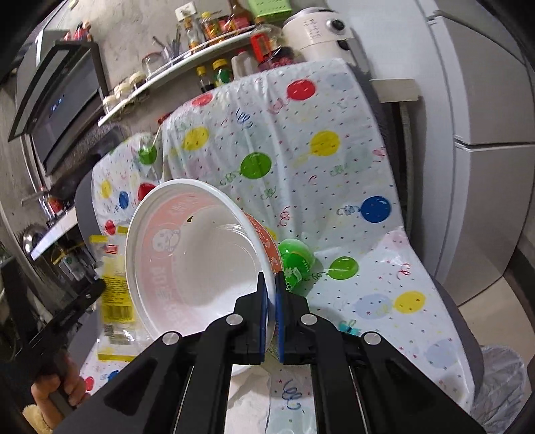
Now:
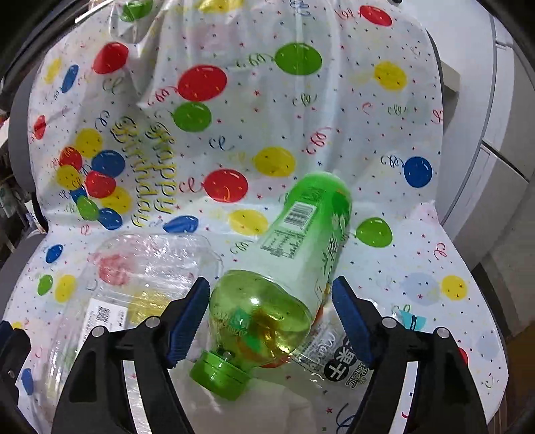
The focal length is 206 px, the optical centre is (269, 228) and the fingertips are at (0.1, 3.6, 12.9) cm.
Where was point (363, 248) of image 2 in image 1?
[330, 282]
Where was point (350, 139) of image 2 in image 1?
[306, 208]
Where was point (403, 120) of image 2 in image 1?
[347, 175]
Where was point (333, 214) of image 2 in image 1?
[286, 268]
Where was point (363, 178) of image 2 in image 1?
[326, 231]
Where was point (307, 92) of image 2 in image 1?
[268, 187]
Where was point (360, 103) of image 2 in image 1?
[306, 179]
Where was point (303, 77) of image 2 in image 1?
[262, 178]
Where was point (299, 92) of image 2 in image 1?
[263, 190]
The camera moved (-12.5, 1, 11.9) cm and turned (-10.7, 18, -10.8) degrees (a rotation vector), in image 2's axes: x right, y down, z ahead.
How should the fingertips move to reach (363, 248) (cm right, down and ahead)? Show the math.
In image 1: (330, 282)
Lens distortion: small
With the camera's turn undone = (330, 282) rotated by (10.7, -18, 10.8) degrees = (256, 245)
Shift in x = 256 - 363 = -107 px
Pixels from centre = 256 - 269 = -13 px
Depth = (focal length * move right - pixels from centre * move ahead) / shift = (206 * (-12.5) - (-13) * 11.9) / (-107) = (-2575 - (-154.7)) / (-107) = -2420.3 / (-107) = 22.6 cm
Right of the camera ~ 11.1 cm
Down from the camera ~ 2.4 cm
Offset = (right, down, depth) - fingertips = (11.1, 2.4, 22.6) - (0.1, 3.6, 12.9) = (11.0, -1.2, 9.7) cm
Would the fingertips close on that exact spot? no
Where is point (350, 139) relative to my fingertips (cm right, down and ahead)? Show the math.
In image 1: (306, 208)
Lens distortion: too large to triangulate
Estimated depth ~ 20.8 cm
Right of the camera ~ 9.3 cm
Down from the camera ~ -10.2 cm
Offset = (right, down, depth) - fingertips = (9.3, -10.2, 20.8) - (0.1, 3.6, 12.9) = (9.2, -13.8, 7.9) cm
Would the fingertips close on that exact spot? no
